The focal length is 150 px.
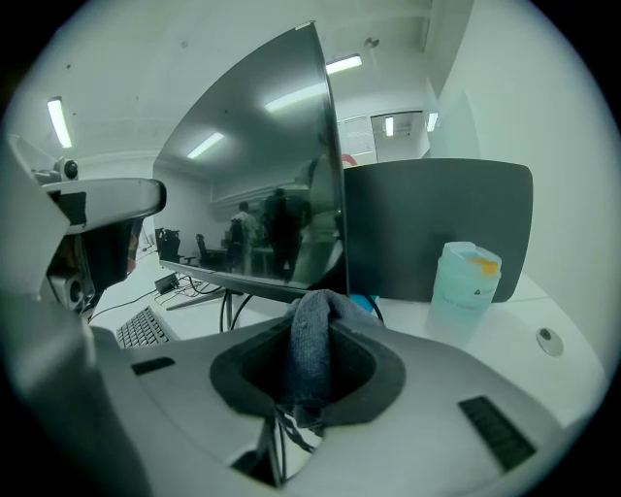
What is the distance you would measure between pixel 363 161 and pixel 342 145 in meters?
0.480

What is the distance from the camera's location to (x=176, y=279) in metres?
0.416

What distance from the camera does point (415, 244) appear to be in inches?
8.22

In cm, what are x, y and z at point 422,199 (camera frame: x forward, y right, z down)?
(18.5, 17.2, -7.1)

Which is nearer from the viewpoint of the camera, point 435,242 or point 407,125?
point 435,242

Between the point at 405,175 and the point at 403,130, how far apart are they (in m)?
5.582

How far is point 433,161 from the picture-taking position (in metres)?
0.158

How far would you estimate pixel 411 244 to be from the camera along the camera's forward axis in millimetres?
212

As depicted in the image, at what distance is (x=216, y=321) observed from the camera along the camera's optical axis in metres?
0.257

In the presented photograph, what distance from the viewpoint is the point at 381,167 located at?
7.77 inches

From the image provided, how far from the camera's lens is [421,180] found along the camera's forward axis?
0.176 m

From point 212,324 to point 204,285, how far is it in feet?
0.800

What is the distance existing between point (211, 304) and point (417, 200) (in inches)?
18.95

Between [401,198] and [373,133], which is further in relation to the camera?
[373,133]

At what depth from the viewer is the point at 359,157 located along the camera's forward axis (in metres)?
2.130

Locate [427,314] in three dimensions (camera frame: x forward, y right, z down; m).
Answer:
(0.196, 0.201, 0.116)

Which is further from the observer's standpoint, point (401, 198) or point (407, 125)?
point (407, 125)
